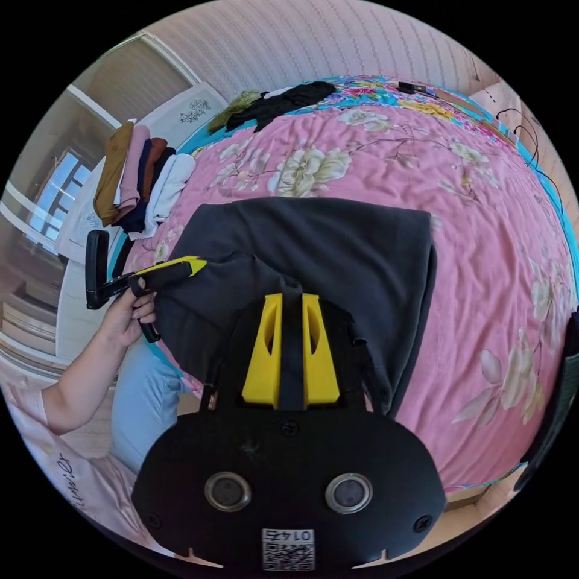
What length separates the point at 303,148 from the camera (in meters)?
0.260

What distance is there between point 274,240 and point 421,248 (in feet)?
0.513

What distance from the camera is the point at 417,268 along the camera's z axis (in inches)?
4.80

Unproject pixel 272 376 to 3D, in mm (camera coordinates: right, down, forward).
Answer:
(-8, 34, 66)

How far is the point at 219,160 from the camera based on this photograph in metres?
0.383

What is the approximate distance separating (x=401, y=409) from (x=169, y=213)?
0.646 metres

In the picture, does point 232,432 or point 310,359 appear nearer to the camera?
point 232,432

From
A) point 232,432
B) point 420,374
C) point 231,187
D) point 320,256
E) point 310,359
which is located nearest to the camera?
point 232,432

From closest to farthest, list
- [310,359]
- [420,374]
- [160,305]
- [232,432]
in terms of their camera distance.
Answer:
[232,432], [310,359], [420,374], [160,305]

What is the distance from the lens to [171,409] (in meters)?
0.281

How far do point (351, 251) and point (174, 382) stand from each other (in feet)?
1.543

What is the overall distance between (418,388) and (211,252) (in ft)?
0.990

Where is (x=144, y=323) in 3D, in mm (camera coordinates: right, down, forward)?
(-233, 44, 207)

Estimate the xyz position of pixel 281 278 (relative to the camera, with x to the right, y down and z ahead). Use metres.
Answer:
(-0.009, -0.016, 0.162)

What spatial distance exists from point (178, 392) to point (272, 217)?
45.5 cm

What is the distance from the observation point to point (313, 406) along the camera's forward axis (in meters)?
0.057

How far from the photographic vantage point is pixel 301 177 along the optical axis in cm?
24.0

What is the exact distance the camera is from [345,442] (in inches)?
1.52

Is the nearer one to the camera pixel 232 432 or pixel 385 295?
pixel 232 432

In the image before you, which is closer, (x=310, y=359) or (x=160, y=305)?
(x=310, y=359)

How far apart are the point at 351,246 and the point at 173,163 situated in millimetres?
614

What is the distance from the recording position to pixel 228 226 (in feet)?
0.793

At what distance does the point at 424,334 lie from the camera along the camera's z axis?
0.116 metres
